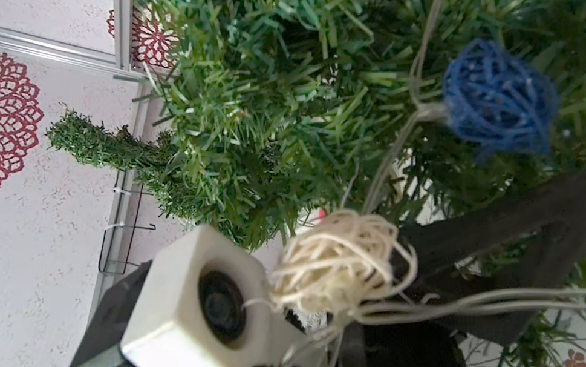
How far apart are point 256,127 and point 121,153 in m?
0.319

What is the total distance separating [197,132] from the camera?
0.182 metres

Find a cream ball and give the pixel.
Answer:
[335,269]

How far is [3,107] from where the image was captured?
81.4 centimetres

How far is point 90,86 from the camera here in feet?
2.936

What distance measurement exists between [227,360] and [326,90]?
0.105 meters

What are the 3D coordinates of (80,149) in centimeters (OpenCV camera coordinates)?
(-22.9, -3.5, 42.6)

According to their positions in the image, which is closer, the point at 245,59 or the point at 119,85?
the point at 245,59

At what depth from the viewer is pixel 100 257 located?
79.0 centimetres

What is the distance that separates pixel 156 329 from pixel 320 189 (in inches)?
4.30

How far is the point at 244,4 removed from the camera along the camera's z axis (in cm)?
15.2

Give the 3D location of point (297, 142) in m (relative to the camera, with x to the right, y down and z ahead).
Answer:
(0.002, -0.017, 0.178)

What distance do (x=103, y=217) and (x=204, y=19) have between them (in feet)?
2.539

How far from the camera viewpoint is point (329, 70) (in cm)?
16.4

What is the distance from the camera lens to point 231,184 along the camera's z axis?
200mm

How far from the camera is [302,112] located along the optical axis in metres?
0.170

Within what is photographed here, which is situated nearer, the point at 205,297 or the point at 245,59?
the point at 205,297

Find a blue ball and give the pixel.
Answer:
(495, 97)
